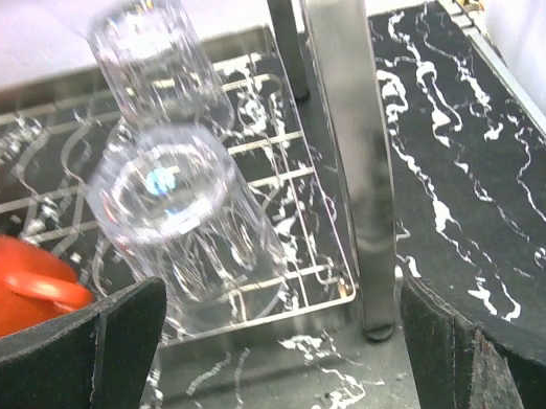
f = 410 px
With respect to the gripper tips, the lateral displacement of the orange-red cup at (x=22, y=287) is 14.5cm to the left.
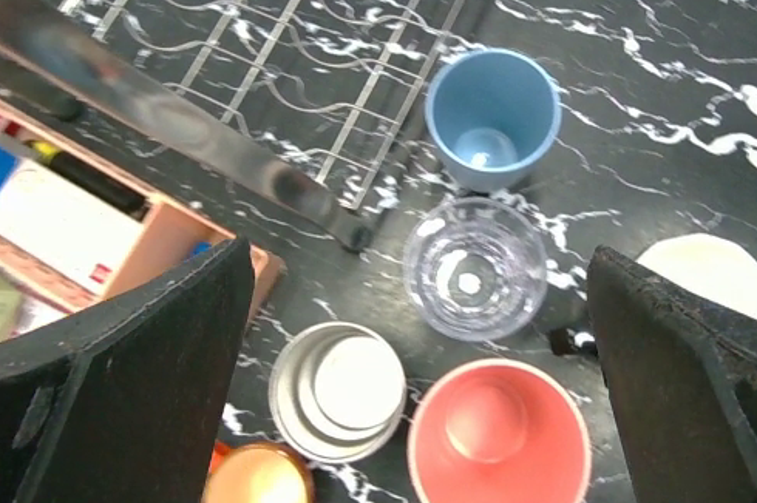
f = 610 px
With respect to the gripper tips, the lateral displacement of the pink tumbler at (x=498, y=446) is 5.2cm to the right.
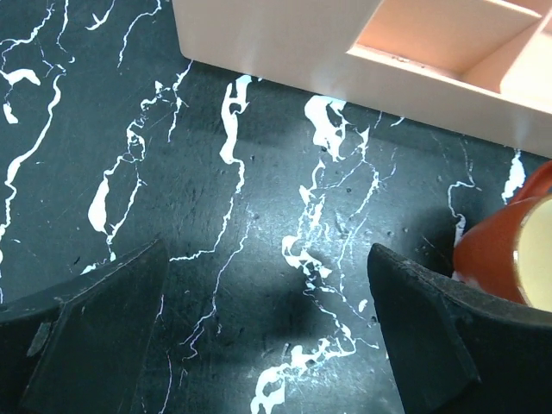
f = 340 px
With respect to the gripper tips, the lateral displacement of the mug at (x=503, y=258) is 10.3cm to the right.
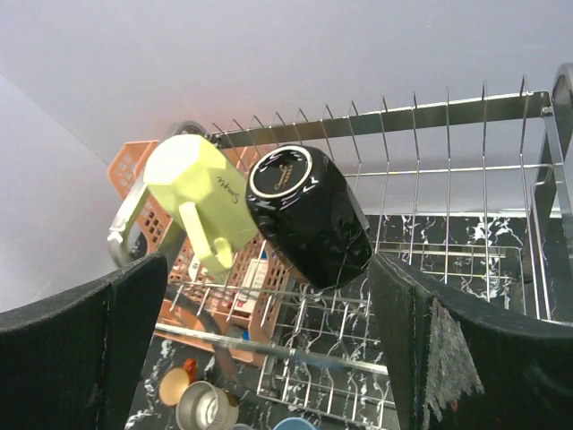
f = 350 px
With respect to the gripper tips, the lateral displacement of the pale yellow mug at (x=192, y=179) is 7.1cm to the left.
